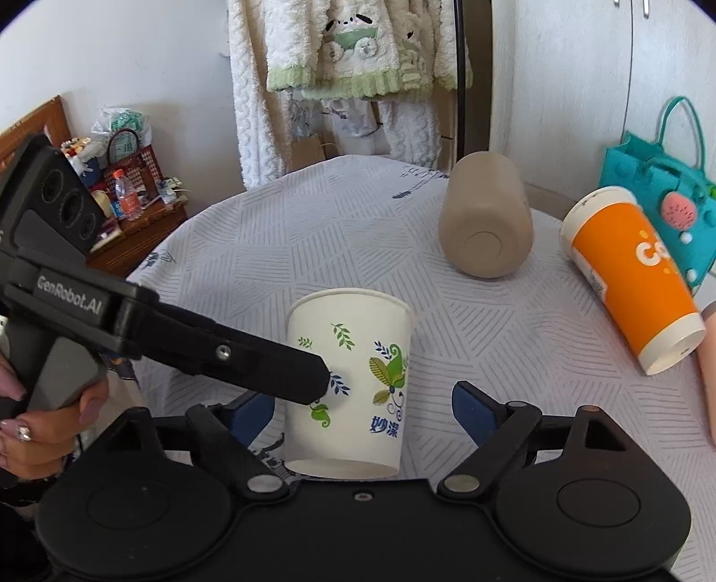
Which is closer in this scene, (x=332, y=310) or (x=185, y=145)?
(x=332, y=310)

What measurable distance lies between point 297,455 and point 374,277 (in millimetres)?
170

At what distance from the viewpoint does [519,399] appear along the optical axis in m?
0.178

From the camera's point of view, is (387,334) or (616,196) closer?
(387,334)

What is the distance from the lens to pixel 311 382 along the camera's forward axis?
10.8 centimetres

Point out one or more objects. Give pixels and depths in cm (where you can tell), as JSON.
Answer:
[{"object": "tan cup", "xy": [488, 220], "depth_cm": 21.1}, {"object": "patterned tablecloth", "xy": [313, 233], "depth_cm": 31.9}, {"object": "orange cup", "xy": [636, 278], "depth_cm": 16.9}, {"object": "teal bag", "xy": [662, 179]}]

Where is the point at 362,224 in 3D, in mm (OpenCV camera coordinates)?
(2, -87, 322)

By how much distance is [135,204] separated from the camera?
83.5cm

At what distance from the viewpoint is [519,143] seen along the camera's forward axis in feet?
2.350

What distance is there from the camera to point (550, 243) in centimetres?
28.0

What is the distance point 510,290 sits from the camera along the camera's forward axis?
0.792ft

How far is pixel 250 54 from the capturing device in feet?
2.083

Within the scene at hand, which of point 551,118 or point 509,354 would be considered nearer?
point 509,354

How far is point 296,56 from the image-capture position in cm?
47.2

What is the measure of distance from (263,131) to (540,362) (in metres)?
0.877

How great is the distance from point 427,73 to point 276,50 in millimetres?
380

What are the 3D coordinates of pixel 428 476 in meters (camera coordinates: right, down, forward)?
(0.035, 0.084, 0.155)

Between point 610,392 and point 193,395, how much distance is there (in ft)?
0.912
